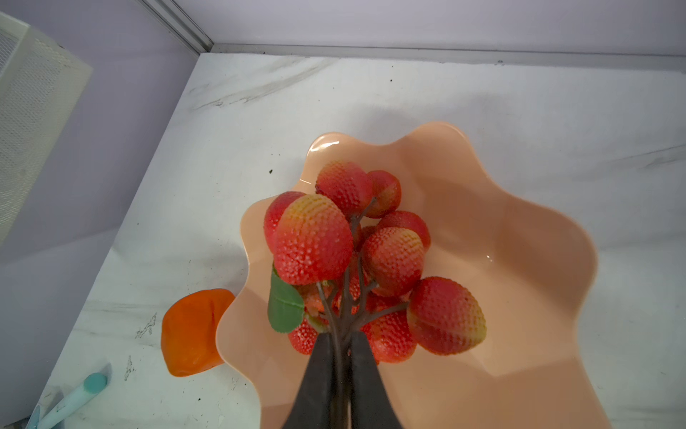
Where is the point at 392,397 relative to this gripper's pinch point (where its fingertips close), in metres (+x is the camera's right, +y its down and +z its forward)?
(0.042, 0.086, 0.091)

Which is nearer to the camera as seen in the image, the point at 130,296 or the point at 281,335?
the point at 281,335

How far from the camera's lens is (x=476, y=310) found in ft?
0.382

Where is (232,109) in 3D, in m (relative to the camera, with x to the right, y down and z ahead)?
(-0.166, -0.143, 0.374)

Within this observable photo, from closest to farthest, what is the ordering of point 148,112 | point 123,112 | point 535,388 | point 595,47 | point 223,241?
1. point 535,388
2. point 595,47
3. point 223,241
4. point 123,112
5. point 148,112

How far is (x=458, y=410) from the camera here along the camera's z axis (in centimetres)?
15.8

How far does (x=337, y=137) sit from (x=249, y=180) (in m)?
0.170

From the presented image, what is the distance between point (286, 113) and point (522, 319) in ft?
1.030

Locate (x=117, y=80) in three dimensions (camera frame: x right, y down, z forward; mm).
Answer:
(-373, -199, 403)

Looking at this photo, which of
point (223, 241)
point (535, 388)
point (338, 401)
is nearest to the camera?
point (338, 401)

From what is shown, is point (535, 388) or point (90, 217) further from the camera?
point (90, 217)

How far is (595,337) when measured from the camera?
6.34 inches

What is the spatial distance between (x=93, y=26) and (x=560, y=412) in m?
0.646

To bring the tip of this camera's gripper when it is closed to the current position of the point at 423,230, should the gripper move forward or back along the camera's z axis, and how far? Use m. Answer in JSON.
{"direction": "forward", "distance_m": 0.065}

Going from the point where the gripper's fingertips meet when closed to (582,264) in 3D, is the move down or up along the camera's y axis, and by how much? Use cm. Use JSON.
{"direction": "up", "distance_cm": 2.4}

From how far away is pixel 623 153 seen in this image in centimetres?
17.8

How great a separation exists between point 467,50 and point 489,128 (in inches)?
4.01

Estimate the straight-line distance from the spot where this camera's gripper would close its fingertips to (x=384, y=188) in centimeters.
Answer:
10.1

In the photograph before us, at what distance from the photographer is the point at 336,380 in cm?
7.7

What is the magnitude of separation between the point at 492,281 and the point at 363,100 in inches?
8.42

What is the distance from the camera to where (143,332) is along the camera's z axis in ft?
1.092

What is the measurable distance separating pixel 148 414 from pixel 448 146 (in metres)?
0.433

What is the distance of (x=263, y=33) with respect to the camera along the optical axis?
39.5cm

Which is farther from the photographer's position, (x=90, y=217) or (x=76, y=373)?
(x=90, y=217)

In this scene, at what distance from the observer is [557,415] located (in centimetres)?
12.1

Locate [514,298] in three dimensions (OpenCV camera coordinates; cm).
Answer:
(11.2, 5.4, 15.4)

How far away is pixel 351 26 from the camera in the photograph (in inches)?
12.18
